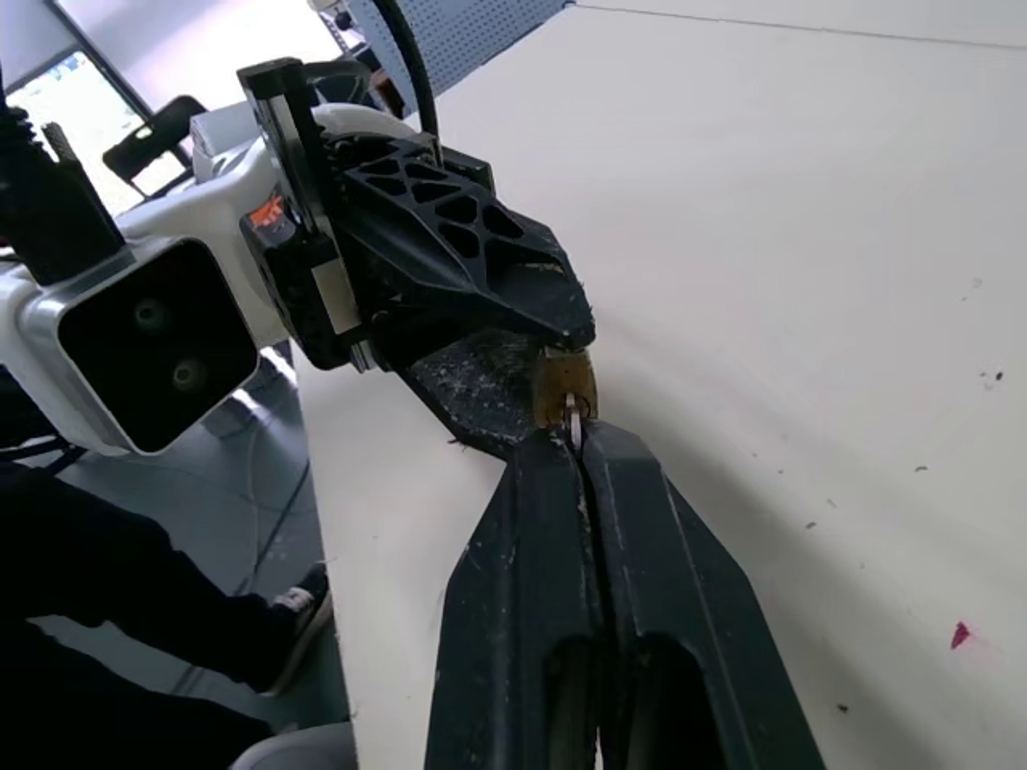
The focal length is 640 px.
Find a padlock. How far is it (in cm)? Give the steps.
Pixel: (562, 380)
Endpoints: (533, 389), (596, 389)
Size in the image = 596 - 533 = 63 px
True size: about 1.1 cm
Distance from the camera = focal length * true size / size in the image = 640 * 1.1 / 63 = 11.2 cm
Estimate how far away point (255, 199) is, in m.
0.168
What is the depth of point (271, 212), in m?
0.159
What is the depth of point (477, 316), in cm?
10.9
